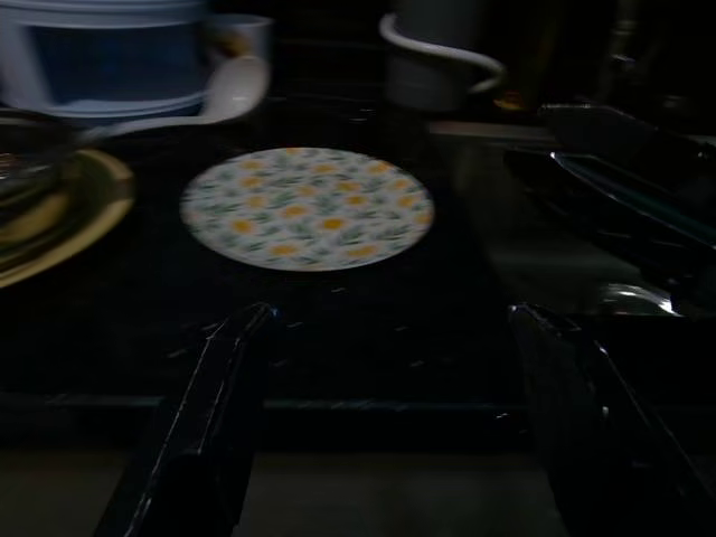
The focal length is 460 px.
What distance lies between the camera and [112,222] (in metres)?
0.300

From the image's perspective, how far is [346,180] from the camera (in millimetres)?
402

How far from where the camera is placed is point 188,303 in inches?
10.48

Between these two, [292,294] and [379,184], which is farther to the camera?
[379,184]

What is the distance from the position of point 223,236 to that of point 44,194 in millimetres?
108

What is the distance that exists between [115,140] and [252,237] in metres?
0.220

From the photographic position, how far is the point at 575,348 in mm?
81

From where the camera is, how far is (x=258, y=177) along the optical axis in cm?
39.3

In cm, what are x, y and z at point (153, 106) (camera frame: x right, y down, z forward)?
(-21.9, -16.8, 48.3)

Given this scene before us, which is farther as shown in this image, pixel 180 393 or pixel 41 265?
pixel 41 265

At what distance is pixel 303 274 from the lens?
0.295m

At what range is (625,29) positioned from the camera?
597 mm

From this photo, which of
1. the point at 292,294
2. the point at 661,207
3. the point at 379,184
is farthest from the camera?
the point at 379,184

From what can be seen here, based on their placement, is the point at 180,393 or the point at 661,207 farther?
the point at 661,207

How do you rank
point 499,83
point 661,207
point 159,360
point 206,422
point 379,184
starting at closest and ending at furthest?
point 206,422 → point 661,207 → point 159,360 → point 379,184 → point 499,83

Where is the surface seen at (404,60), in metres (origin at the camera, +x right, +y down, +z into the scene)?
(0.055, -0.253, 0.566)

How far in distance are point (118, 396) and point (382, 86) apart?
1.885ft

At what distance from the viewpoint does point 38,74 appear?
44.1 centimetres

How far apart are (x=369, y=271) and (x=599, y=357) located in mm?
229

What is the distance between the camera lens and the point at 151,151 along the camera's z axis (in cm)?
42.4

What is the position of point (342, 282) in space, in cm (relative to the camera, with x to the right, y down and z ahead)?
(-1.1, 1.1, 29.2)

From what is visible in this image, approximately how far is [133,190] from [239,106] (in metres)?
0.168

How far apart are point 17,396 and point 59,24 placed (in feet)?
1.193
